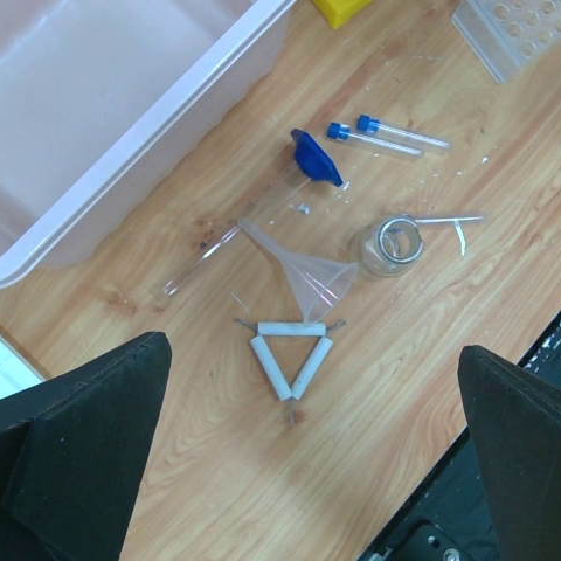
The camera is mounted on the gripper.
With x growing to the right, is centre_x minus the small jar at (393, 244)'s x less than zero?
=> Yes
If this photo were rotated 90 degrees counterclockwise, would the small jar at (393, 244) end up nearer the bottom or top?
=> Top
